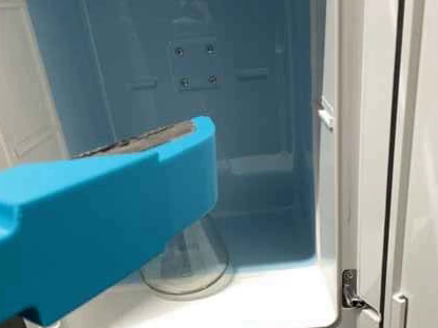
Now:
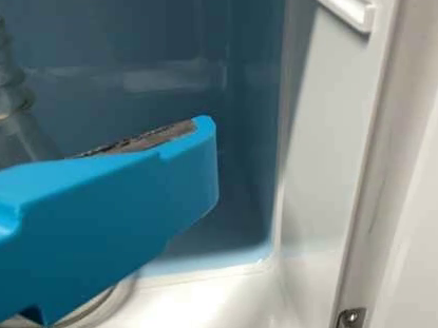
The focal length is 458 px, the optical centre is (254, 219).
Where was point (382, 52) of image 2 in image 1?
[336, 131]
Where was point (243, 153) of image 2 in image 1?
[303, 207]
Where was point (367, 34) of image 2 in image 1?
[331, 128]
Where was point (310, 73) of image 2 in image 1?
[322, 148]
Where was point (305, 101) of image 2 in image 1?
[321, 163]
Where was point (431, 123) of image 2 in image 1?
[359, 162]
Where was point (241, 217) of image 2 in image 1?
[300, 245]
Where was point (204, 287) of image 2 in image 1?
[274, 280]
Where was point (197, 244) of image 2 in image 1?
[272, 259]
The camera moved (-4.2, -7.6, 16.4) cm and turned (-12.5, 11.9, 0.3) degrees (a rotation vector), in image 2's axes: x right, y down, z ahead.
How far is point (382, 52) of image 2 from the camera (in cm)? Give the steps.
Same point in image 1: (336, 131)
Lens distortion: small
Corrected for the turn = (336, 131) rotated by (12.5, -11.9, -0.3) degrees = (241, 23)
Disparity in x = 241 - 382 = -141 px
Pixels from centre = 241 - 254 = -13 px
Depth = (focal length * move right - pixels from centre * move ahead) / disparity = (458 * (-4.2) - (-13) * 16.4) / (-141) = (-1923.6 - (-213.2)) / (-141) = -1710.4 / (-141) = 12.1 cm
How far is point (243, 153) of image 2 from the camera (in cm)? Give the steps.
Same point in image 1: (303, 207)
Lens distortion: small
Corrected for the turn = (303, 207) rotated by (12.5, -11.9, -0.3) degrees = (207, 104)
Disparity in y = 104 - 153 = -49 px
Pixels from centre = 104 - 219 = -115 px
Depth = (focal length * move down - pixels from centre * move ahead) / disparity = (458 * (-7.6) - (-115) * 16.4) / (-49) = (-3480.8 - (-1886)) / (-49) = -1594.8 / (-49) = 32.5 cm
